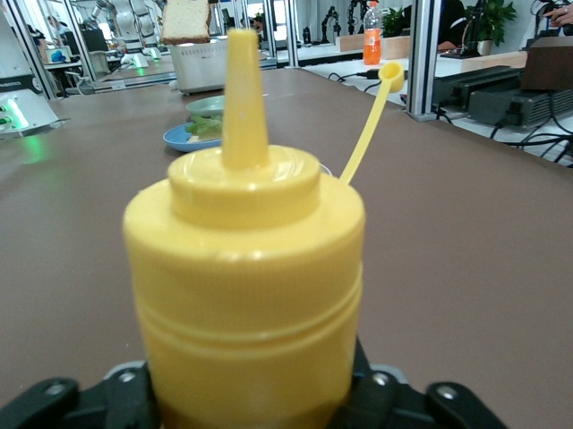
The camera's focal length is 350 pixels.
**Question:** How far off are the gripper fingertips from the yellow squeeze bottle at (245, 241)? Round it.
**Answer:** Around 11 centimeters to the yellow squeeze bottle at (245, 241).

